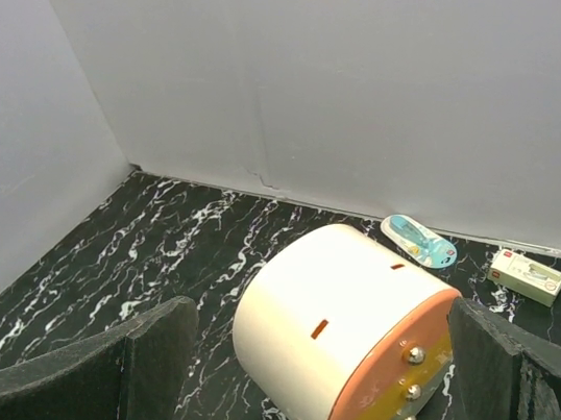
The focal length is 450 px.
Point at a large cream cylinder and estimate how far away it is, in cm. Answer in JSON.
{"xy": [341, 338], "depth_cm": 42.9}
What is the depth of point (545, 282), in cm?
73.1
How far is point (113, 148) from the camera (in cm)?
106.9
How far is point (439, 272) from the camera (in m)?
0.808
